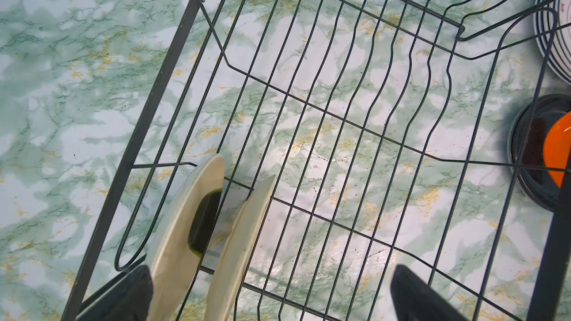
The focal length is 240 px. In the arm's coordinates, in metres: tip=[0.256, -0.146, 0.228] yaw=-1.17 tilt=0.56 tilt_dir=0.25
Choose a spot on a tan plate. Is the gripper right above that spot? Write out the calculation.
Tan plate: at (231, 267)
Where the gripper would land: (256, 225)
Gap right in the image ≈ -0.017 m
Gap up in the image ≈ -0.025 m
Image right, in the arm's axes = (cos(yaw), sin(yaw)) = (cos(-1.17), sin(-1.17)) = (0.390, -0.921)
Image up, in the arm's axes = (-sin(yaw), cos(yaw)) = (0.921, 0.390)
Move = gap right * image right + gap up * image up = -0.017 * (0.390, -0.921) + (-0.025) * (0.921, 0.390) = (-0.030, 0.006) m
Target = tip + move = (0.256, -0.146) + (-0.030, 0.006) = (0.226, -0.140) m
Distance to move = sqrt((-0.030)^2 + 0.006^2) = 0.031 m
Lined up (within 0.02 m)? 0.031 >= 0.02, so no
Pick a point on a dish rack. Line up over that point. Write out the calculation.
Dish rack: at (333, 34)
Where the gripper would land: (256, 225)
Gap right in the image ≈ 0.106 m
Gap up in the image ≈ 0.194 m
Image right, in the arm's axes = (cos(yaw), sin(yaw)) = (cos(-1.17), sin(-1.17)) = (0.390, -0.921)
Image up, in the arm's axes = (-sin(yaw), cos(yaw)) = (0.921, 0.390)
Move = gap right * image right + gap up * image up = 0.106 * (0.390, -0.921) + 0.194 * (0.921, 0.390) = (0.220, -0.022) m
Target = tip + move = (0.256, -0.146) + (0.220, -0.022) = (0.476, -0.168) m
Distance to move = sqrt(0.220^2 + (-0.022)^2) = 0.221 m
Lined up before moving (within 0.02 m)? 0.221 >= 0.02, so no
